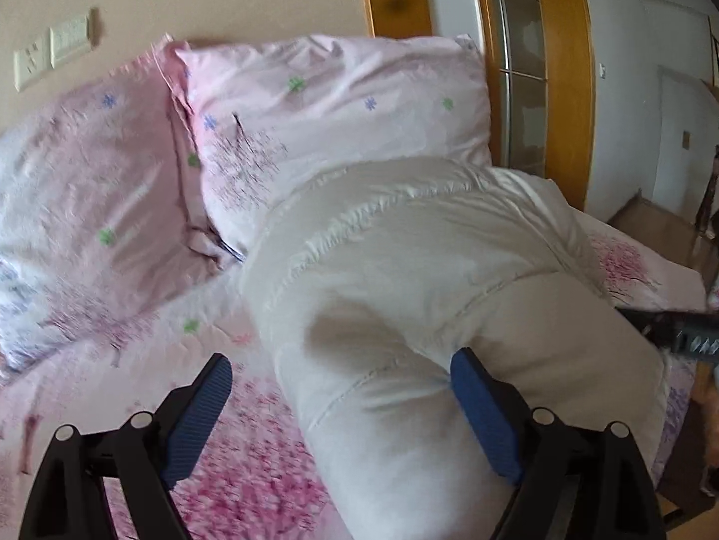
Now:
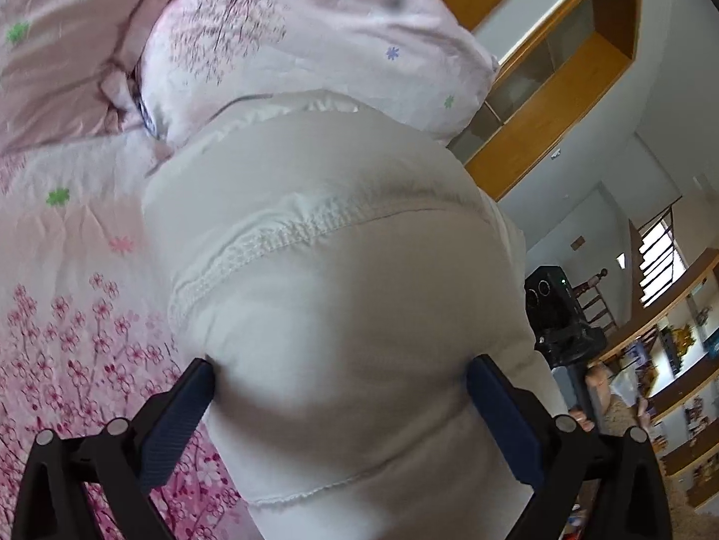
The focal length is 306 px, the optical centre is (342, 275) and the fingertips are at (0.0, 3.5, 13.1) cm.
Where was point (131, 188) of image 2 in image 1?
[240, 302]
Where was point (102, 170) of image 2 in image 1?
[217, 300]
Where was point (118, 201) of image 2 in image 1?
[234, 314]
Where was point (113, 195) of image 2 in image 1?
[230, 311]
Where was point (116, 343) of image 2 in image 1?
[246, 398]
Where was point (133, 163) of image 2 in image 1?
[237, 286]
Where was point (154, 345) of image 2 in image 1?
[273, 392]
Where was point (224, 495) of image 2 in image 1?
[324, 487]
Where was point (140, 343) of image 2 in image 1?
[262, 394]
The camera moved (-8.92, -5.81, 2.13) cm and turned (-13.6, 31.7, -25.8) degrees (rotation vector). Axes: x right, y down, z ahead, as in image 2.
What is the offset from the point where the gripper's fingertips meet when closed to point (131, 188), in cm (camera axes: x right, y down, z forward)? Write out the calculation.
Same point in image 1: (240, 302)
Lens distortion: too large to triangulate
Depth by eye ≈ 21.5 cm
Right of the camera ≈ -18.6 cm
Down from the camera ≈ -7.7 cm
From the fingertips = (right, down, depth) − fingertips = (-18.6, -7.7, 21.5) − (0.0, 3.5, 13.1) = (-18.6, -11.2, 8.4) cm
Between the fingers? no
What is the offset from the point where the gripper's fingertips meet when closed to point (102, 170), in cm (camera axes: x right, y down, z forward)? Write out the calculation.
Same point in image 1: (217, 300)
Lens distortion: too large to triangulate
Depth by eye ≈ 20.3 cm
Right of the camera ≈ -22.0 cm
Down from the camera ≈ -9.6 cm
From the fingertips = (right, down, depth) − fingertips = (-22.0, -9.6, 20.3) − (0.0, 3.5, 13.1) = (-22.0, -13.1, 7.2) cm
Between the fingers? no
